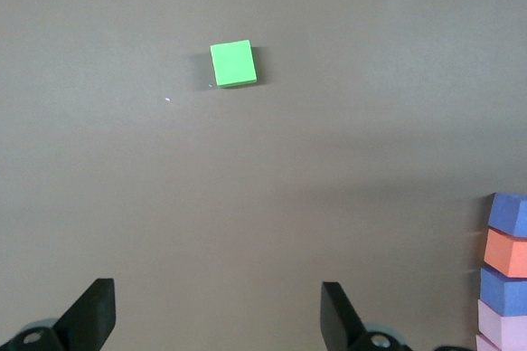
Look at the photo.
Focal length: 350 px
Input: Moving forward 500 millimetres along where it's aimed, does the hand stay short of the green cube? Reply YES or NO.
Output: NO
